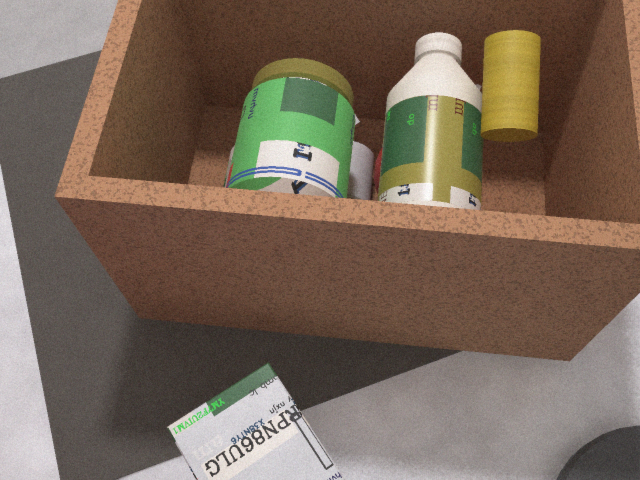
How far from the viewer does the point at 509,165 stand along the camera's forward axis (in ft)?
1.790

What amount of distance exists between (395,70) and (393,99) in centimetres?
9.4

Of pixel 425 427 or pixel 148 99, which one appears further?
pixel 425 427

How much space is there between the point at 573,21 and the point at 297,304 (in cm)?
25.4

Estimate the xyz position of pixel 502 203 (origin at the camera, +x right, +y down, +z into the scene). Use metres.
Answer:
(0.138, -0.028, 0.531)

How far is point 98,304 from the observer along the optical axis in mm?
502

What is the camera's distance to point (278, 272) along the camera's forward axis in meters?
0.398

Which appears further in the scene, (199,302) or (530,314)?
(199,302)

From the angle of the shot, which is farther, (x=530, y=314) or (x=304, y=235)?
(x=530, y=314)

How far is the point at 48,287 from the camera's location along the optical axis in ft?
1.668

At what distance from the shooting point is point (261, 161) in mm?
386

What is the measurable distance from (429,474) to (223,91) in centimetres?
32.4

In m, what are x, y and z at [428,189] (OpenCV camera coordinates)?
(0.060, -0.028, 0.388)

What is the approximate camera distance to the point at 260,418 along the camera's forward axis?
0.365 meters

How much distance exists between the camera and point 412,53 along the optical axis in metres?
0.495

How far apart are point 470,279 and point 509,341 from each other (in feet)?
0.327

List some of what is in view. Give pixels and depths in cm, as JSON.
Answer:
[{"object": "cylinder", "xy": [510, 86], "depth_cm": 39.8}, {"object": "jar", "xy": [295, 131], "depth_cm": 39.3}]

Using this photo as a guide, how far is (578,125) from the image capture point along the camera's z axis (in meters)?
0.461
